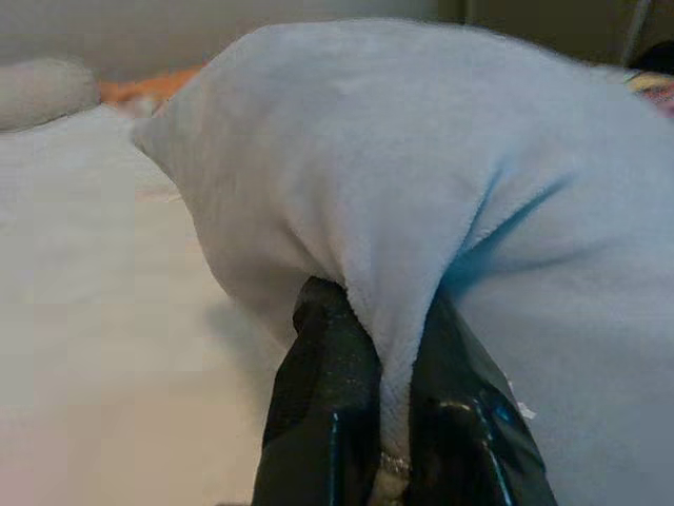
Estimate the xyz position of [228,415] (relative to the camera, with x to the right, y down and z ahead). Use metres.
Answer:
(-0.090, 0.128, 0.335)

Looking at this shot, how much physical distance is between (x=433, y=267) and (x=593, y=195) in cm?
5.4

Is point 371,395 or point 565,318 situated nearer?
point 371,395

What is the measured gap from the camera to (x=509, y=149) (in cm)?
9.4

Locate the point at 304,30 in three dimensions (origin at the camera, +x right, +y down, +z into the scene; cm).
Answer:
(-1.5, -9.3, 17.5)

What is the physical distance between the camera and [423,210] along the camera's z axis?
79mm

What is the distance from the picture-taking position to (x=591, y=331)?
0.085 metres

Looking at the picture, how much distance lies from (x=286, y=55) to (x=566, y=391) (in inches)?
5.65

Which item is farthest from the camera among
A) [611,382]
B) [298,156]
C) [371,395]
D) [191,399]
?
[191,399]

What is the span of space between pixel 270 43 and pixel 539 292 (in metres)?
0.144

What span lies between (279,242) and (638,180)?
3.68 inches

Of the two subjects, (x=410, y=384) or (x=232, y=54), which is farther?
(x=232, y=54)

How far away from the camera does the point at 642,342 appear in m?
0.082

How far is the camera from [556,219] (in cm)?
9.3

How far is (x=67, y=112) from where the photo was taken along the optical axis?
0.937 meters

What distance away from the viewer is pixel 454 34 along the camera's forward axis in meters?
0.152

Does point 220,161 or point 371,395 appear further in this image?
point 220,161

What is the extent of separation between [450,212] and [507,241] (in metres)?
0.019

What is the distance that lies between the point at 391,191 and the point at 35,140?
102.4 cm

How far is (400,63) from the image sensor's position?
0.133 m

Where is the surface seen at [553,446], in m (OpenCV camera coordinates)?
(0.039, 0.035, 0.077)

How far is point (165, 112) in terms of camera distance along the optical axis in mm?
240

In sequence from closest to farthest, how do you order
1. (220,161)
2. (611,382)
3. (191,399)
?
1. (611,382)
2. (220,161)
3. (191,399)
